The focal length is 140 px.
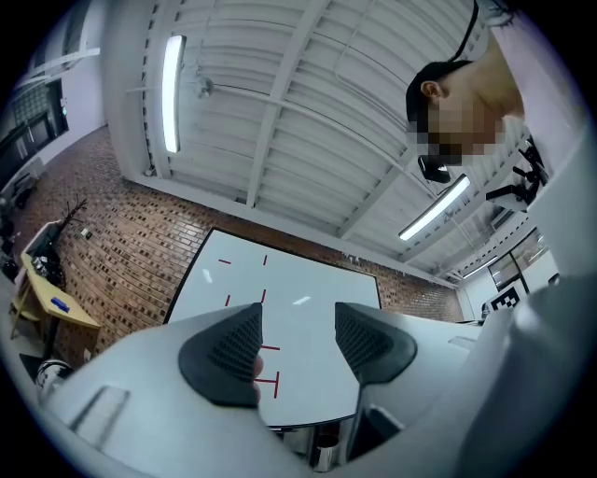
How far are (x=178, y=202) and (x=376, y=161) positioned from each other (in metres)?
2.584

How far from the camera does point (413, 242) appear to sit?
2.440 m

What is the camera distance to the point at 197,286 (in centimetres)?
54.5

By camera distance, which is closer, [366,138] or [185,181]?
[366,138]

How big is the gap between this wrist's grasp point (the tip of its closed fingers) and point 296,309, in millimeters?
630

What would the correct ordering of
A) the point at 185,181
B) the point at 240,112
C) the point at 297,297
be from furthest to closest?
the point at 185,181 → the point at 240,112 → the point at 297,297

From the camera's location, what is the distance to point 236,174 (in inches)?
69.49

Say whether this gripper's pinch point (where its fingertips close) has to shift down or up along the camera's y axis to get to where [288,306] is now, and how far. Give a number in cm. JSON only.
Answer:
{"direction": "down", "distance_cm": 29.2}

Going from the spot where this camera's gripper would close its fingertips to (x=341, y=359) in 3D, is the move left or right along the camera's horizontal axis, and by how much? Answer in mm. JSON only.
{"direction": "right", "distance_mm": 215}

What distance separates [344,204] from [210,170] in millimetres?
2029

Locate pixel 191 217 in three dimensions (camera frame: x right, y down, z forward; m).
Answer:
(-1.308, -0.247, 1.484)

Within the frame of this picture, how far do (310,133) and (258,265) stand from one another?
4.803 feet

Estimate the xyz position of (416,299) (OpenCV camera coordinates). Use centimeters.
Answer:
(229.7, 120.7, 212.5)

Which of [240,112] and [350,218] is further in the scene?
[350,218]

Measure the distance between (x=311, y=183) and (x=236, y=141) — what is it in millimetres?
1082

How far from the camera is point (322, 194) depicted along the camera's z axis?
1906 millimetres

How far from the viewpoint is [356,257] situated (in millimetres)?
2156

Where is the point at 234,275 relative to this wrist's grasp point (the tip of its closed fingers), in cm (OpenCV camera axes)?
(-32.0, 13.7, 53.5)

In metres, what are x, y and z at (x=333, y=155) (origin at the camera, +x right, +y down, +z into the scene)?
(0.414, -0.957, 1.487)

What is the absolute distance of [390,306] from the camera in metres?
1.796

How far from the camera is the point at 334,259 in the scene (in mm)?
1950

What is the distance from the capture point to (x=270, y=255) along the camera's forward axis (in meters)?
0.790

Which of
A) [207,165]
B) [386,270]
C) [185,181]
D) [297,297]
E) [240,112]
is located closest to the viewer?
[297,297]

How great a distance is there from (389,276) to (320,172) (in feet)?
6.851

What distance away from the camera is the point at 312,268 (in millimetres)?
842

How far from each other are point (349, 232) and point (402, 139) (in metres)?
1.480

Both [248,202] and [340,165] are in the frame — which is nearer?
[340,165]
